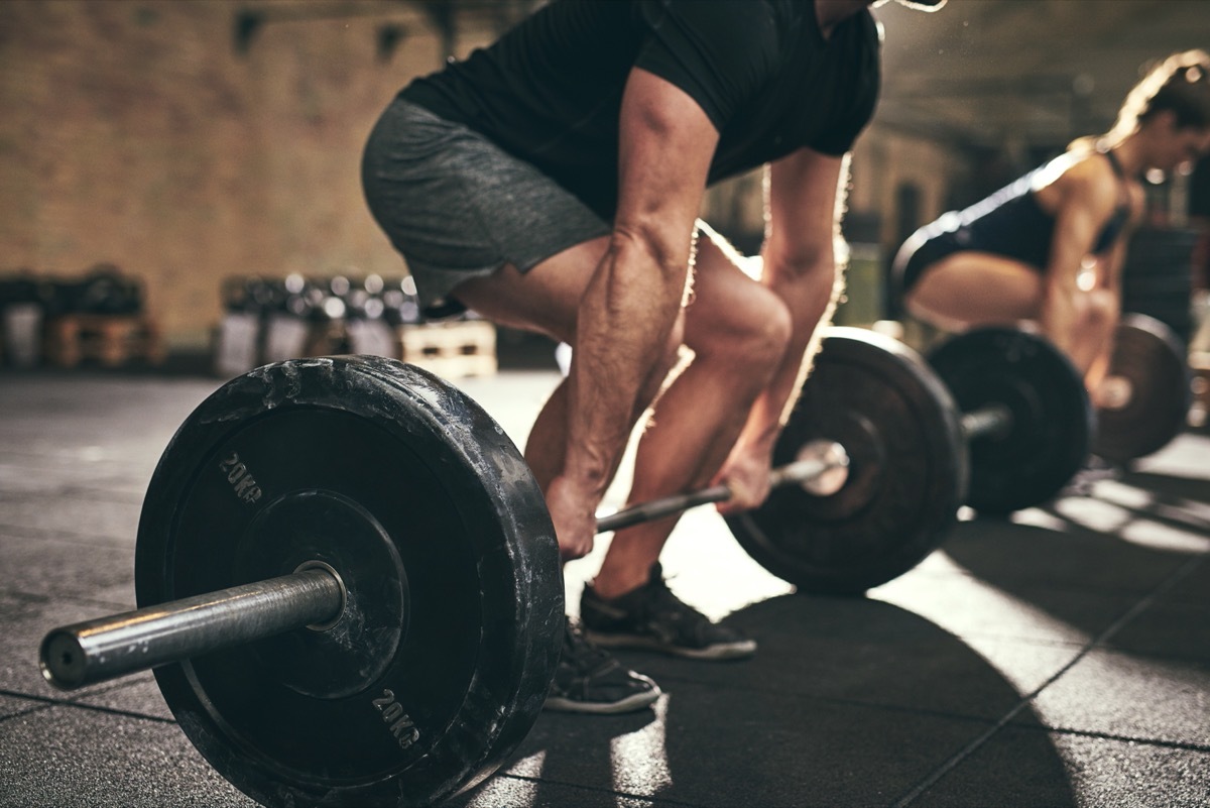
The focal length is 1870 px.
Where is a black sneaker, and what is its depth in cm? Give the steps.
Location: (658, 623)
Endpoints: (580, 605), (755, 648)
Span in pixels = sqrt((755 - 580)**2 + (648 - 605)**2) = 180 px
True span ~ 28.3 cm
Depth = focal length * true span / span in pixels = 1870 * 28.3 / 180 = 294.0 cm
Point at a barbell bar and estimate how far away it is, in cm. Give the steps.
Location: (298, 600)
Endpoints: (38, 661), (843, 461)
Span in pixels = sqrt((843 - 38)**2 + (661 - 461)**2) = 829 px
True span ~ 91.6 cm
Depth = focal length * true span / span in pixels = 1870 * 91.6 / 829 = 206.6 cm
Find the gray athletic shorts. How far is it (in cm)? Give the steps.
Location: (464, 202)
Endpoints: (362, 158), (606, 234)
Span in pixels = sqrt((606 - 362)**2 + (234 - 158)**2) = 256 px
True span ~ 36.6 cm
Depth = focal length * true span / span in pixels = 1870 * 36.6 / 256 = 267.4 cm
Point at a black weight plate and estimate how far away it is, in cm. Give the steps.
Location: (879, 471)
Endpoints: (819, 591), (906, 347)
Span in pixels = sqrt((906 - 819)**2 + (591 - 347)**2) = 259 px
True span ~ 45.9 cm
Depth = focal length * true span / span in pixels = 1870 * 45.9 / 259 = 331.4 cm
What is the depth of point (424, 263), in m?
2.715
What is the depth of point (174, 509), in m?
2.248
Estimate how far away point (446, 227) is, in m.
2.671
